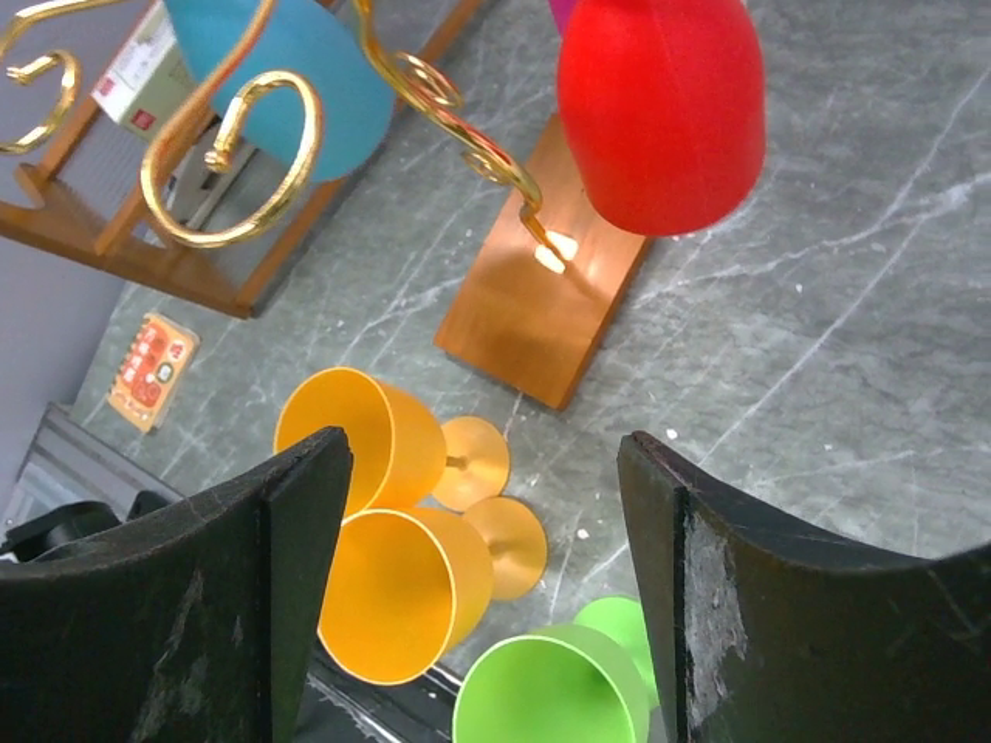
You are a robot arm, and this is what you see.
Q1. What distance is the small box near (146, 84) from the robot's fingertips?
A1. About 42.7 cm from the small box near (146, 84).

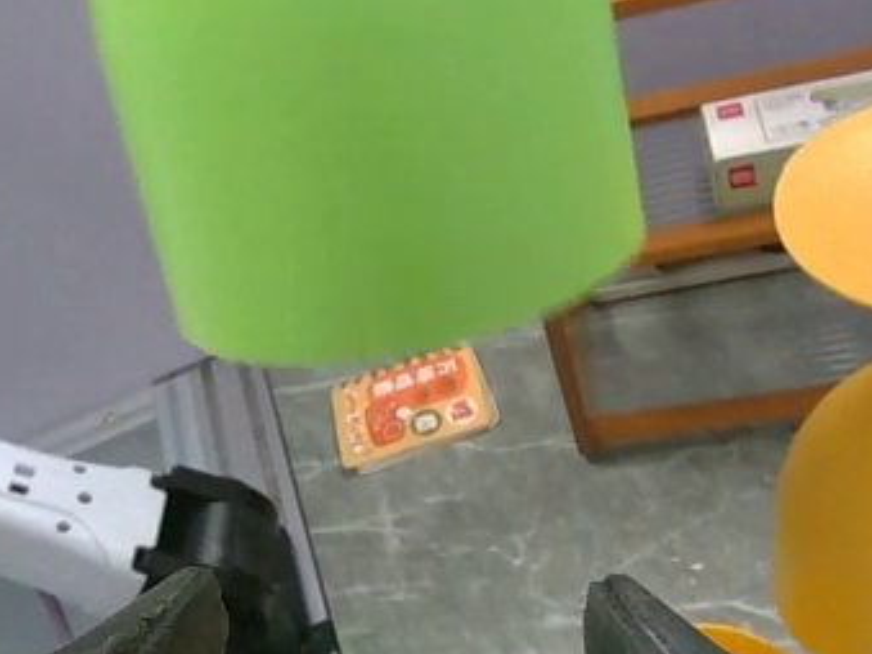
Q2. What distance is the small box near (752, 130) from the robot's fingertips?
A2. About 42.6 cm from the small box near (752, 130).

